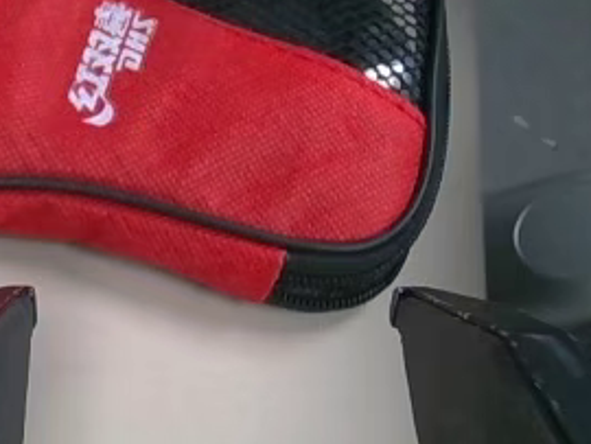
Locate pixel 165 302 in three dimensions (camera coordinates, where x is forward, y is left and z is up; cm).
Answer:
(19.2, 2.9, -1.8)

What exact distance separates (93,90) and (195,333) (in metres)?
0.06

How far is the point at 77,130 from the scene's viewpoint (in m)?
0.19

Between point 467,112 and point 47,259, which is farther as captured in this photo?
point 467,112

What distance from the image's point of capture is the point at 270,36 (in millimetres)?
218

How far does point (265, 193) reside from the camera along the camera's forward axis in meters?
0.20

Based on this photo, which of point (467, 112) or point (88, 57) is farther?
point (467, 112)

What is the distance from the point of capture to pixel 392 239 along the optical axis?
201 millimetres

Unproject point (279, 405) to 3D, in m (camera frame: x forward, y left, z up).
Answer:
(0.188, 0.004, -0.040)

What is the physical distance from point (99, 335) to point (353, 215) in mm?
63

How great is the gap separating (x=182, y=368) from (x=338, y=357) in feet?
0.12

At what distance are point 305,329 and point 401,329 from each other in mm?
89

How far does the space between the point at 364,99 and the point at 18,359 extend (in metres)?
0.13

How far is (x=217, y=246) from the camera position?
18.5cm

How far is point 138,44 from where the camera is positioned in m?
0.20

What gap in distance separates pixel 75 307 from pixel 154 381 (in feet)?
0.08

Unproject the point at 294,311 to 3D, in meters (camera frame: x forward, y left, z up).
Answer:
(0.201, 0.001, -0.021)

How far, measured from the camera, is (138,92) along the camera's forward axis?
0.20 m

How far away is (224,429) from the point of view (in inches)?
7.11

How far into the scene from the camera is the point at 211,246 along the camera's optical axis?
185mm
